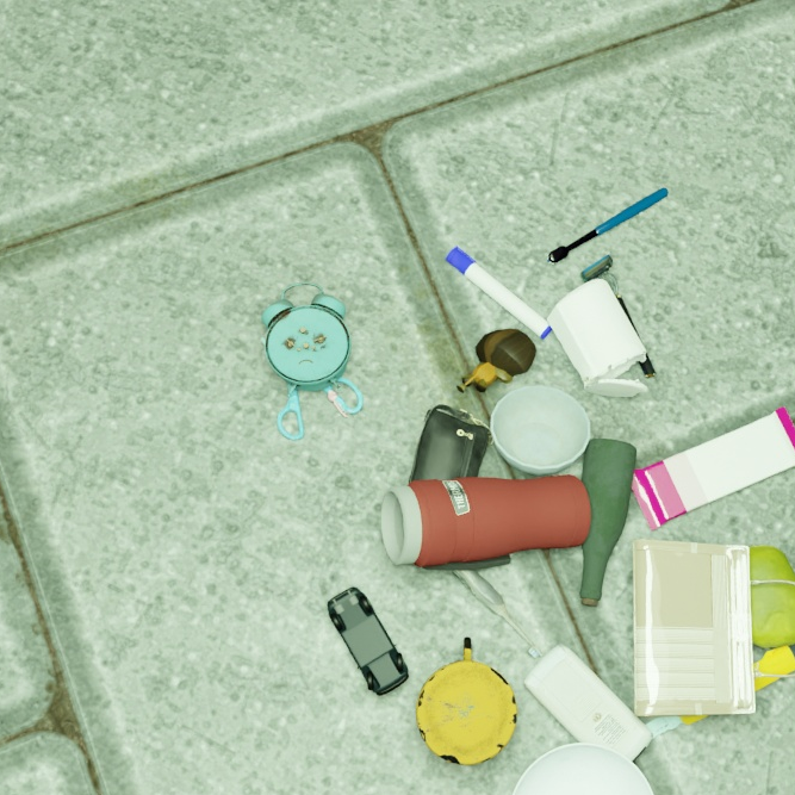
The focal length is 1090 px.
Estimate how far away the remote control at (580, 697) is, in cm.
111.7
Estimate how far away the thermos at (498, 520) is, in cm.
110.5
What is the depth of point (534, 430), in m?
1.145
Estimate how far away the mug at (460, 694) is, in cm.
107.8
